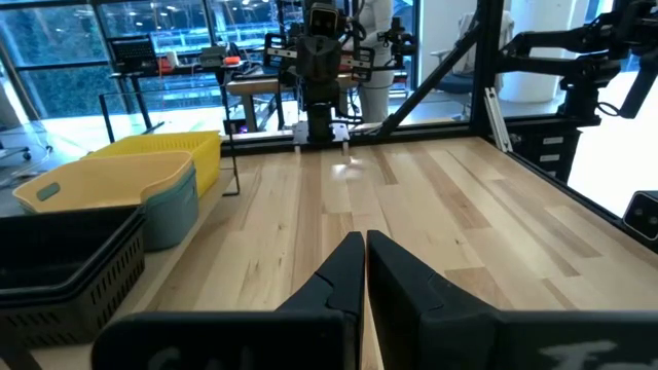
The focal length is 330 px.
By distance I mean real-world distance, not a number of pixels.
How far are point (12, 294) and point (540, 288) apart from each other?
0.425m

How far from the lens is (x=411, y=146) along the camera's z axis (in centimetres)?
74.5

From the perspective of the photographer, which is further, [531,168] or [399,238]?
[531,168]

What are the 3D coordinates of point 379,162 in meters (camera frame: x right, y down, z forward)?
(0.095, -0.051, 0.667)

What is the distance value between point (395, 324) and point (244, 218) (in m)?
0.450

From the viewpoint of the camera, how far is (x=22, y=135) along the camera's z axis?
4163 millimetres

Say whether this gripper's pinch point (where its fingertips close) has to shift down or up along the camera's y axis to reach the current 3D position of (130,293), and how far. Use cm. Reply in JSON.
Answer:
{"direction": "down", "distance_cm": 7.3}

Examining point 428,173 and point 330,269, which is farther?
point 428,173

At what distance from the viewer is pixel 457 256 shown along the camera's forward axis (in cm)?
38.4

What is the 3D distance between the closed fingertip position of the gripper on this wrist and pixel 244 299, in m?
0.273

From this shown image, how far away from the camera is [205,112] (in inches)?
159.84

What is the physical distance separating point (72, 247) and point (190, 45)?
13.291 ft

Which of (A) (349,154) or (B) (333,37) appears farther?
(A) (349,154)

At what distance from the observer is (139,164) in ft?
1.311

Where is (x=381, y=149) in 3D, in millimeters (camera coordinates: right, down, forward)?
(110, -86, 737)

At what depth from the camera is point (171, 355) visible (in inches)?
1.44

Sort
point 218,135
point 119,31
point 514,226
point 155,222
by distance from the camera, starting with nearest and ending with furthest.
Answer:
point 155,222
point 514,226
point 218,135
point 119,31

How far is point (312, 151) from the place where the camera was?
2.474 feet

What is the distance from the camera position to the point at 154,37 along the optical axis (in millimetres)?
3687

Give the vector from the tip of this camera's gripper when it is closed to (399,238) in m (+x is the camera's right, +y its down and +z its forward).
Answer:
(0.075, 0.045, 0.314)

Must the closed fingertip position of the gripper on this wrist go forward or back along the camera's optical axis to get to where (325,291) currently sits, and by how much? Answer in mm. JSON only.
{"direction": "back", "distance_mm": 44}

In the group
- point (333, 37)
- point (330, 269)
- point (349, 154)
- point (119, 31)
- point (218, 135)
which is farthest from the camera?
point (119, 31)

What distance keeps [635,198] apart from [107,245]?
53.9 centimetres

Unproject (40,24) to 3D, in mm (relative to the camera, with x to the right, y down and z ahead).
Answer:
(-3296, -1856, 3730)

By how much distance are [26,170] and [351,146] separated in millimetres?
4125

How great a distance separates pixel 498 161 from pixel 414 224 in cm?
28.9

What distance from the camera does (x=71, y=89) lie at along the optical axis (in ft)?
13.328
